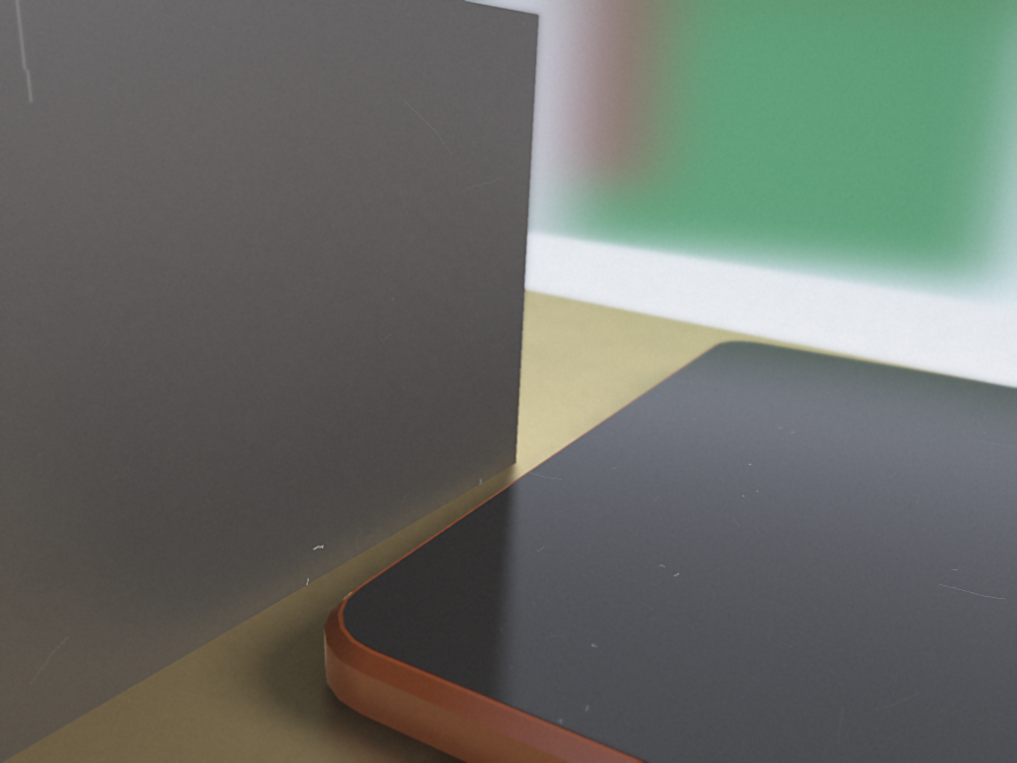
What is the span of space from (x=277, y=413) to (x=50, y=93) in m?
0.044

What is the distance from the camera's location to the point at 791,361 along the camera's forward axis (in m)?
0.205

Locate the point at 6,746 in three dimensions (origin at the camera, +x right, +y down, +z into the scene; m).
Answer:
(-0.048, 0.035, 0.087)

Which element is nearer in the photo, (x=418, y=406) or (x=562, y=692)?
(x=562, y=692)

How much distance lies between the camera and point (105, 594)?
93 mm

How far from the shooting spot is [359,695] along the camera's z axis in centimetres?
9.3

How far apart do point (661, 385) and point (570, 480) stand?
0.053 m

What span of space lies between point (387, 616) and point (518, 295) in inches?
2.66

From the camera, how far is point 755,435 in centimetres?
15.8

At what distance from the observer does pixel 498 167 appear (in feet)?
0.454

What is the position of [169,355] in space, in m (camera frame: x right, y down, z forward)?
(-0.035, -0.003, 0.094)

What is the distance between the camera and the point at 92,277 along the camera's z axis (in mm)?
85

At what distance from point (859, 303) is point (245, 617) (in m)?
4.204

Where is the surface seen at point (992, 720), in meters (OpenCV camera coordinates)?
(0.046, 0.033, 0.087)

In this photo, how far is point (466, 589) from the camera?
4.14 inches

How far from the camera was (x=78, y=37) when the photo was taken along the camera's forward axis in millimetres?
79

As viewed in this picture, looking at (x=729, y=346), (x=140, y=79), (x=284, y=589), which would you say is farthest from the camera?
(x=729, y=346)

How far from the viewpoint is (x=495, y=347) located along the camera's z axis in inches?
5.84

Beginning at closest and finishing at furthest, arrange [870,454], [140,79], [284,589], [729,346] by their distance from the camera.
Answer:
[140,79] < [284,589] < [870,454] < [729,346]

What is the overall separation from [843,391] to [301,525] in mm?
118

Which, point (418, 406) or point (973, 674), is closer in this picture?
point (973, 674)

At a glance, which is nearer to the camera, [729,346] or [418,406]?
[418,406]

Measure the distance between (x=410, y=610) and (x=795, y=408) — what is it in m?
0.100
